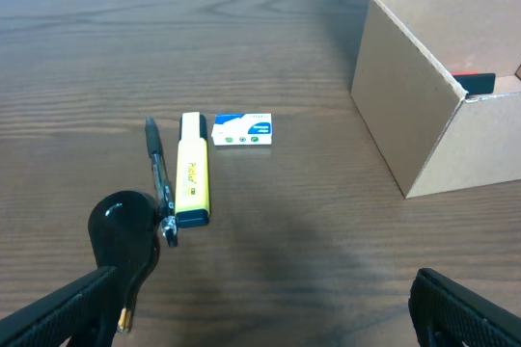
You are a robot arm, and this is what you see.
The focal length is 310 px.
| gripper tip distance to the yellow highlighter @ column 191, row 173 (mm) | 167 |
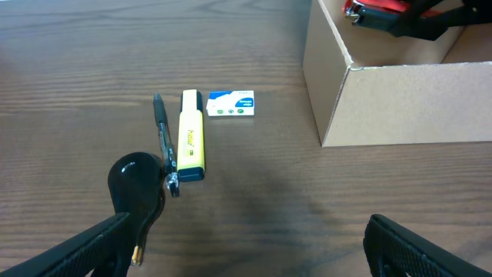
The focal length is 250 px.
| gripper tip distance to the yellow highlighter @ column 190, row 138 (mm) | 167 |
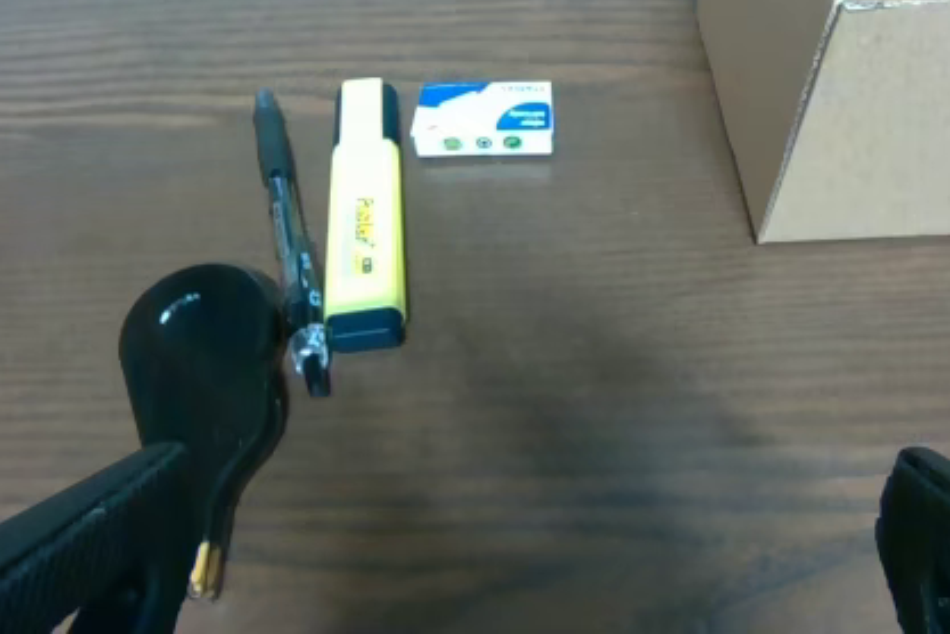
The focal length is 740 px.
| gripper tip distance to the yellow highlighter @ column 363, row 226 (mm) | 167 |
